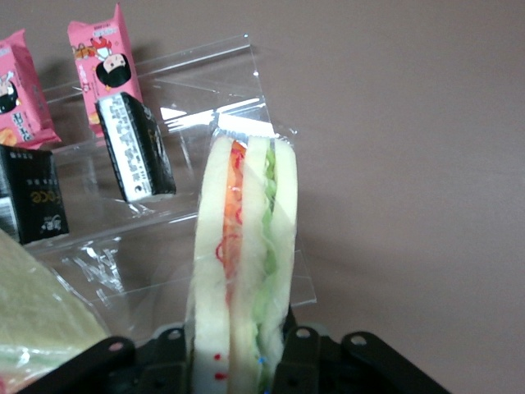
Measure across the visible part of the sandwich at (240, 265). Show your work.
Actual span ≈ 3.8 cm
Opposite edges: (194, 261), (291, 271)
Span in the image = √((291 - 194)² + (271 - 261)²) = 98 px
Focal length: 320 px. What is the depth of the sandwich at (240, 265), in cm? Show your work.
Depth = focal length × actual span / span in the image = 320 × 3.8 / 98 = 12.4 cm
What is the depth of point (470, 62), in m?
0.34
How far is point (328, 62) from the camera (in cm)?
34.7
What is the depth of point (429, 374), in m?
0.35
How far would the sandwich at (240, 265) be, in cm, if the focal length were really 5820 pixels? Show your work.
Depth = focal length × actual span / span in the image = 5820 × 3.8 / 98 = 225.7 cm
